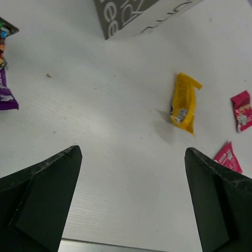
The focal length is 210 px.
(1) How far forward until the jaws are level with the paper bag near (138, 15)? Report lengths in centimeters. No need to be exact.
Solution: Approx. 20 centimeters
